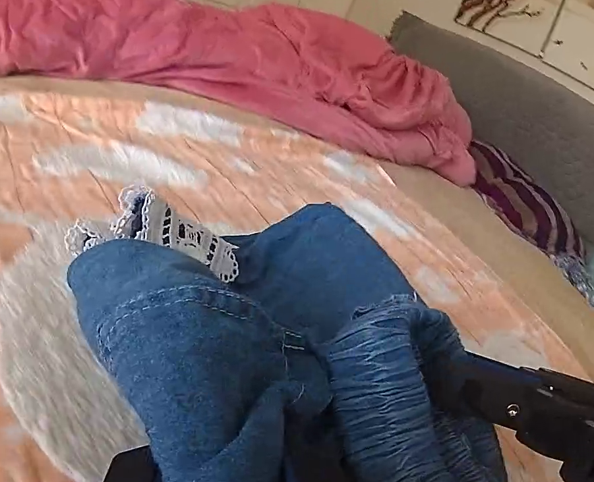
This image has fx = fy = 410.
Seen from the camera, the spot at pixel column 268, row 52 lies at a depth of 81.6 cm.
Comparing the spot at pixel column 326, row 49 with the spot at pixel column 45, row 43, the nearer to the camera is the spot at pixel column 45, row 43.
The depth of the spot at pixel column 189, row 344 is 10.1 cm.
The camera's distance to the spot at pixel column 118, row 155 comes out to 39.8 cm.
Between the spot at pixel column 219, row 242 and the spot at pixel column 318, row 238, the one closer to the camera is the spot at pixel column 219, row 242.
